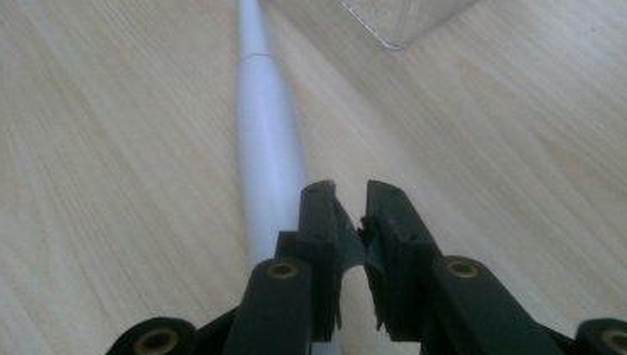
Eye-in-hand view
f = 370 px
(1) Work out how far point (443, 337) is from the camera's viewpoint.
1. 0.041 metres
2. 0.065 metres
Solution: 2
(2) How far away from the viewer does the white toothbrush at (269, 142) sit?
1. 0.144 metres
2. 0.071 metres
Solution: 1
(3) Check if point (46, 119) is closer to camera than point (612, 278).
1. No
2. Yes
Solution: 1
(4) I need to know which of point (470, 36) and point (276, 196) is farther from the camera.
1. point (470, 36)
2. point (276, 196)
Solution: 1
